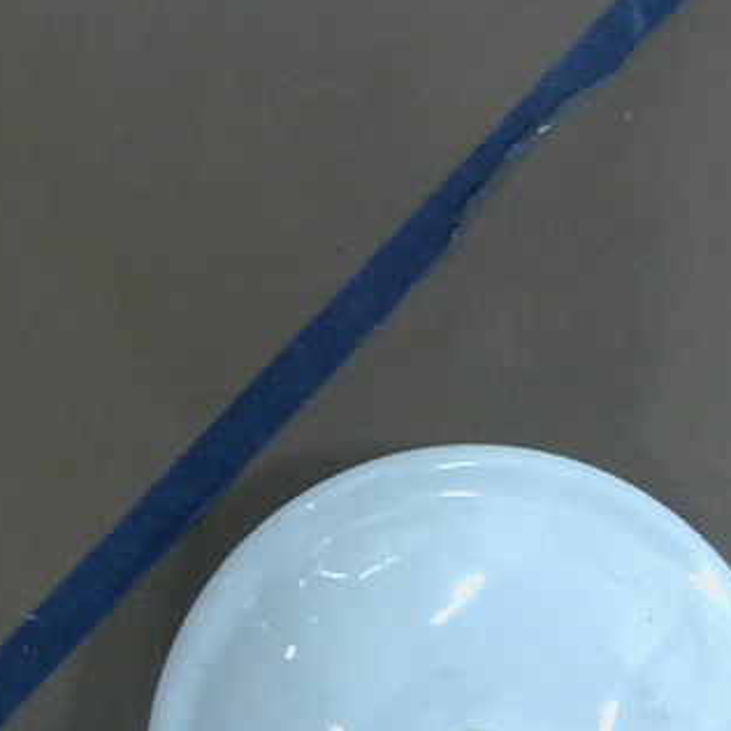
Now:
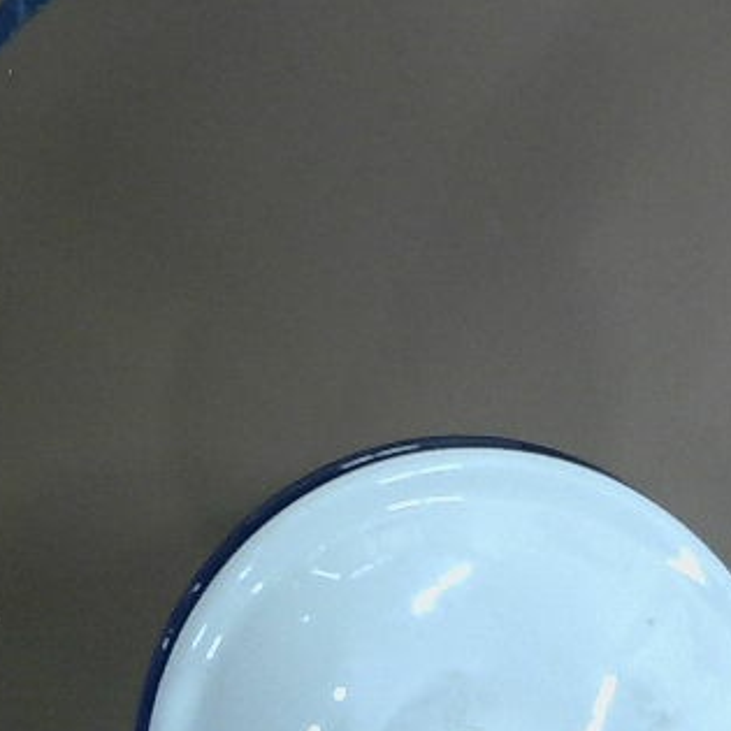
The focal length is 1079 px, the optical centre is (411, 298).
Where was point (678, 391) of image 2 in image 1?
out of view
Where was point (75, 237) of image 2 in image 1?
out of view
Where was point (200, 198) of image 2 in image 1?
out of view
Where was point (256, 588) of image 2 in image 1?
moved
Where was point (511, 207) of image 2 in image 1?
out of view
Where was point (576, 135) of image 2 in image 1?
out of view
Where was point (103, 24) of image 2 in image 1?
out of view
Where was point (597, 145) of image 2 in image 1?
out of view
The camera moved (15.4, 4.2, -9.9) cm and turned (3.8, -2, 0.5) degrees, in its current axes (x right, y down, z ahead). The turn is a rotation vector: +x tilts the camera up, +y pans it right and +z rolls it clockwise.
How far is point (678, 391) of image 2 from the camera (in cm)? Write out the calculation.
In image 1: out of view, so can't triangulate
Depth: about 28.7 cm
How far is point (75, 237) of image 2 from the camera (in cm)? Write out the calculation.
In image 1: out of view, so can't triangulate
Depth: about 28.9 cm
